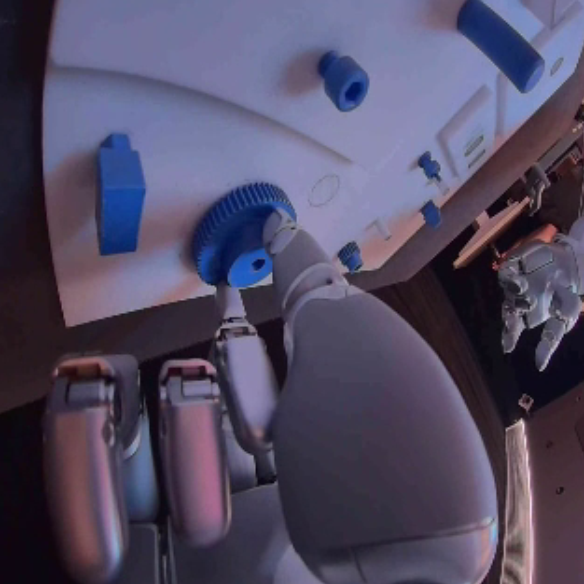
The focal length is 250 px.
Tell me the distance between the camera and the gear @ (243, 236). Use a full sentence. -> The gear @ (243, 236) is at a depth of 122 mm.
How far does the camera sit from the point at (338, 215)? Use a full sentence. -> In this image, the depth of the point at (338, 215) is roughly 194 mm.
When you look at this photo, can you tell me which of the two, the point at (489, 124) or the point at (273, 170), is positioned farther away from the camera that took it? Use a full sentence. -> Of the two, the point at (489, 124) and the point at (273, 170), the farther is the point at (489, 124).
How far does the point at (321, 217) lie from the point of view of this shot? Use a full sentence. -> The camera is separated from the point at (321, 217) by 182 mm.
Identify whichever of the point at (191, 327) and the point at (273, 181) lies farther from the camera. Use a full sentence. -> Ranking the point at (191, 327) and the point at (273, 181) by depth, the farther comes out as the point at (191, 327).
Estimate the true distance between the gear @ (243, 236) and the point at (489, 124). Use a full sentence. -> From the gear @ (243, 236) to the point at (489, 124) it is 229 mm.
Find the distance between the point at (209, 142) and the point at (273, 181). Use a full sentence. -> A string stretched from the point at (209, 142) to the point at (273, 181) would measure 44 mm.
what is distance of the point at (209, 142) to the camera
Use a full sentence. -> The distance between the lens and the point at (209, 142) is 89 mm.
